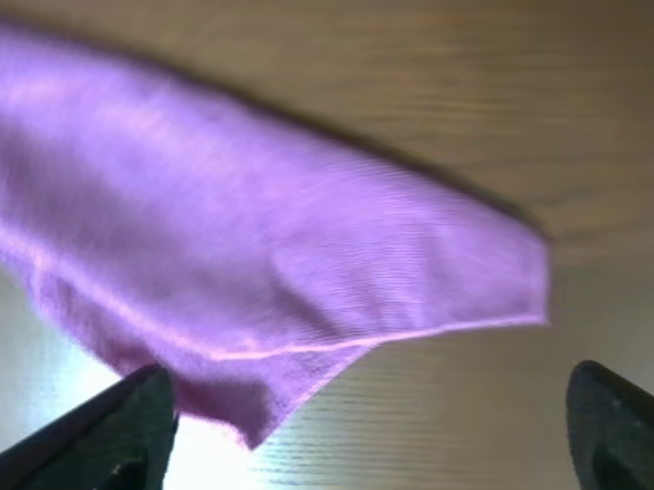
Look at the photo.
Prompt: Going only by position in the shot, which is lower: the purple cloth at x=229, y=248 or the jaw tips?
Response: The jaw tips.

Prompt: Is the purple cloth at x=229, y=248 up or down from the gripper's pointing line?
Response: Down.

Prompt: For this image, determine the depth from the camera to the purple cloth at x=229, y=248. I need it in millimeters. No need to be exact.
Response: 279 millimetres.

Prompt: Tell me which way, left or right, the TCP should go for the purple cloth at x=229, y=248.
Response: Left.

